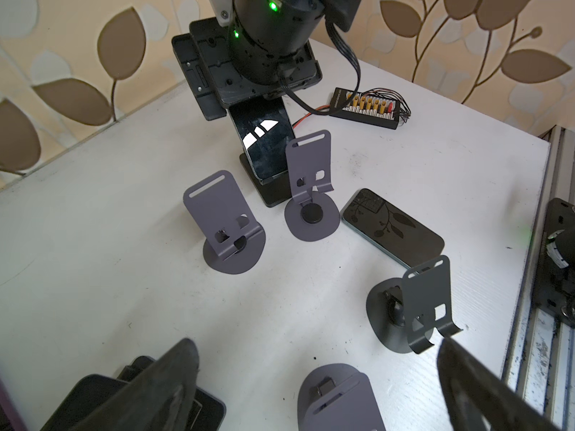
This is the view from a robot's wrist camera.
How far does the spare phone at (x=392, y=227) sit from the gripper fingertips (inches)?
Approx. 11.5 inches
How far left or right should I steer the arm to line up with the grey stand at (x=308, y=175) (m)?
0.013 meters to the left
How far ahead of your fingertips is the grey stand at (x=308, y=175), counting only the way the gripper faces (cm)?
Approx. 23.8 centimeters
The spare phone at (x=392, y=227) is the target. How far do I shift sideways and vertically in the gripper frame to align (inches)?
4.4 inches to the right, then 3.7 inches down
